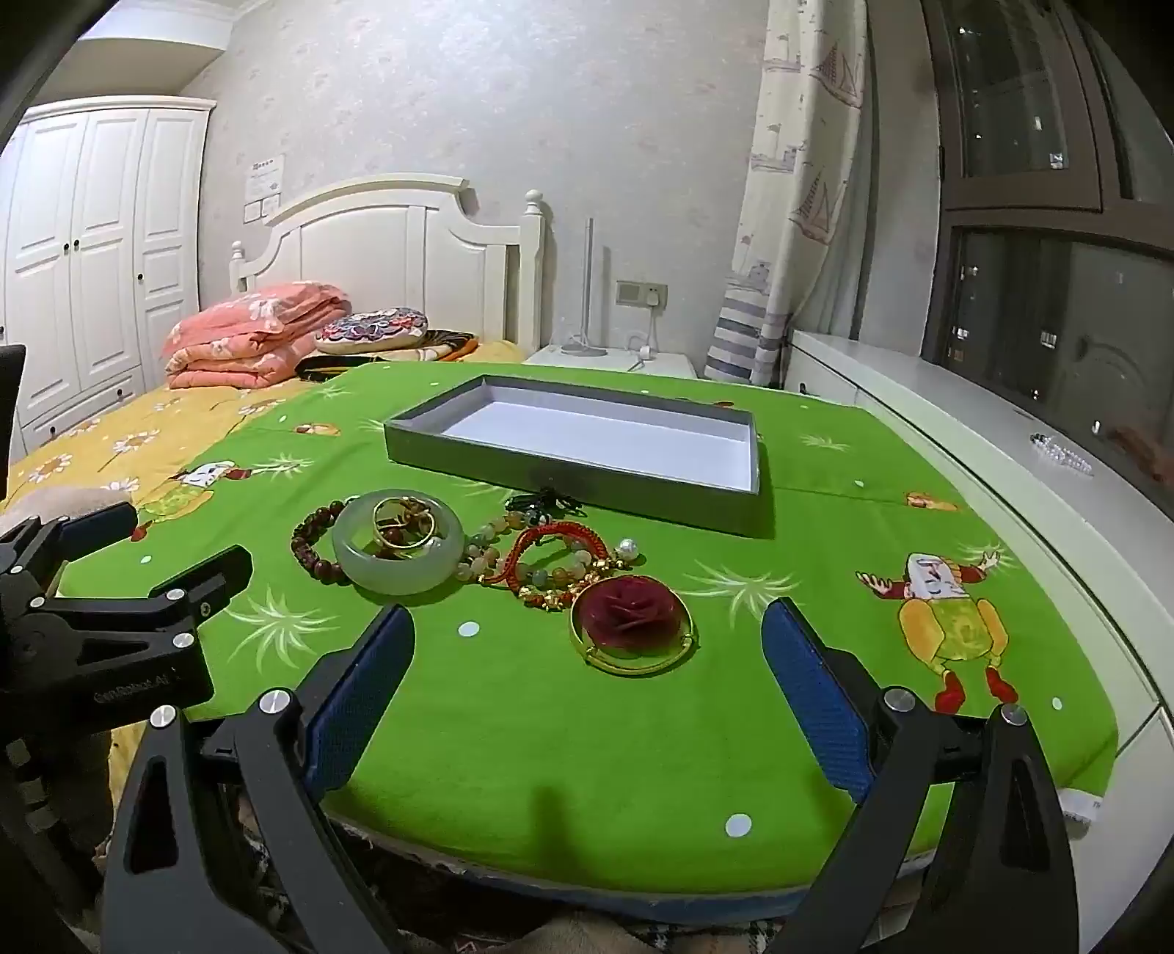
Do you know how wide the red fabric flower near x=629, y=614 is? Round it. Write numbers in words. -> five centimetres
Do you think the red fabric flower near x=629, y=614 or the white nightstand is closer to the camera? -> the red fabric flower
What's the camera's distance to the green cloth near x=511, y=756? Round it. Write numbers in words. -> fifteen centimetres
